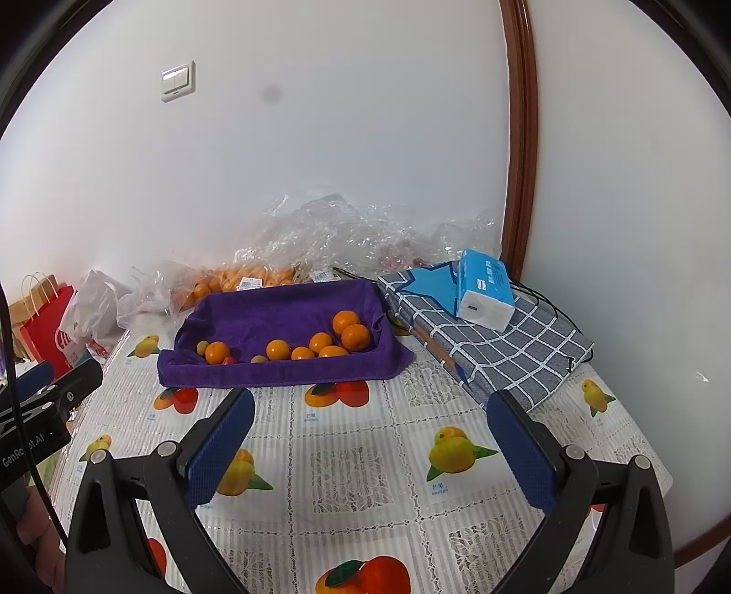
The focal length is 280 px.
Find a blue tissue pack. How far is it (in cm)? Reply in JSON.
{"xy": [485, 302], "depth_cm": 40.4}
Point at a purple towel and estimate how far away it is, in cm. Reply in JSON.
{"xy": [242, 318], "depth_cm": 48.5}
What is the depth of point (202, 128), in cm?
44.2
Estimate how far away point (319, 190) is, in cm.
57.5
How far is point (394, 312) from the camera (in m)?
0.486
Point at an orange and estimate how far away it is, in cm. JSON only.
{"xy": [356, 337], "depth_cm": 39.5}
